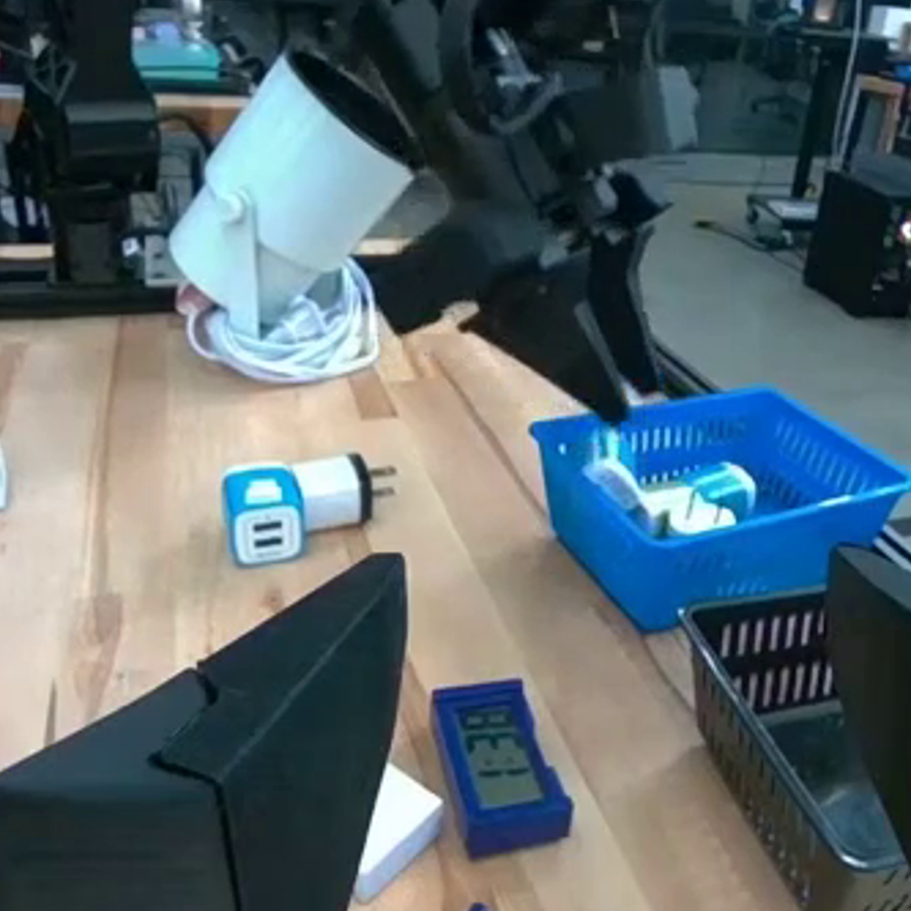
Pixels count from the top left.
How far in front of the end effector tip, along its axis, is the blue digital clock @ (x=510, y=800)?
139 millimeters
How much more forward travel do the fingers need to be level with the blue bin @ (x=802, y=458)?
342 millimeters
What left/right and up/down correction puts the blue digital clock @ (x=510, y=800) dead ahead of the jaws?
25 millimeters left, 155 millimeters down
The blue bin @ (x=802, y=458) is to the right of the end effector, true?
yep
